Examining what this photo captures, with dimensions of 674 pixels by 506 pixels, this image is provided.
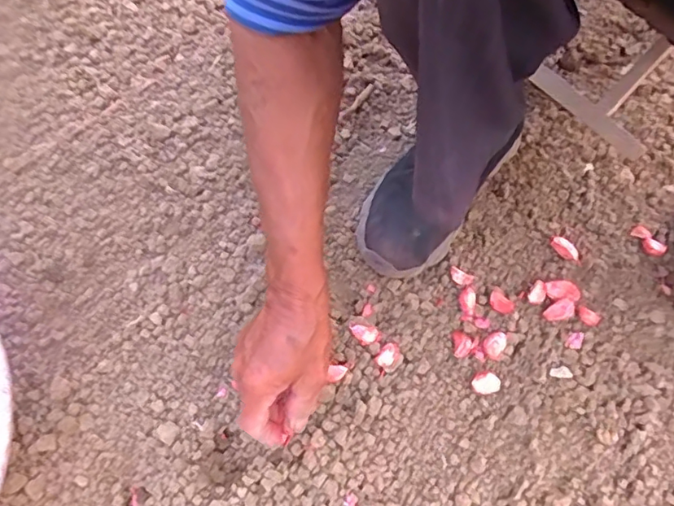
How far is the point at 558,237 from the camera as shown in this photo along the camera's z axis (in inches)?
24.13

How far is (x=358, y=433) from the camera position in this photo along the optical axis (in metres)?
0.523

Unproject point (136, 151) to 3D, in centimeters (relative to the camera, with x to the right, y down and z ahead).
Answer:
(-24.6, -12.4, 66.2)

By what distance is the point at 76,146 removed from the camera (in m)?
0.666

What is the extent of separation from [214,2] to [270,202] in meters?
0.496

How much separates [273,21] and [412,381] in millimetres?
361

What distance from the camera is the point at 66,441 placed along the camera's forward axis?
0.514m

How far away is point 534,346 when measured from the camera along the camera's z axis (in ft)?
1.865

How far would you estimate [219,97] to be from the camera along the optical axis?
0.702m

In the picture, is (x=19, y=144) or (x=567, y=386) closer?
(x=567, y=386)

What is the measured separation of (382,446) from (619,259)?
34.1cm

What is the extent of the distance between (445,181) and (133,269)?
0.361m

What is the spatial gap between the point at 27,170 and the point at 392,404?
0.503m

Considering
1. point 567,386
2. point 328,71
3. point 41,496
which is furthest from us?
point 567,386

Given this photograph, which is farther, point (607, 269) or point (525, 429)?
point (607, 269)

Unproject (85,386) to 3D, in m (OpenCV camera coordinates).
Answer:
(-0.250, 0.133, 0.536)

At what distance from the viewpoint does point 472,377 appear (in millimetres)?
556

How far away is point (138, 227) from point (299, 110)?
0.306 metres

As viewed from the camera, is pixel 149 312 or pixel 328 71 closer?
pixel 328 71

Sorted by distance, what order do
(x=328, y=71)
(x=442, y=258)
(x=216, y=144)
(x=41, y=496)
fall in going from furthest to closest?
(x=216, y=144), (x=442, y=258), (x=41, y=496), (x=328, y=71)

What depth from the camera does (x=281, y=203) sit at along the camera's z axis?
16.80 inches

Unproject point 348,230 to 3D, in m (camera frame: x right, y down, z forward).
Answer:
(0.014, -0.026, 0.623)

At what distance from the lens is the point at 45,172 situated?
2.124ft
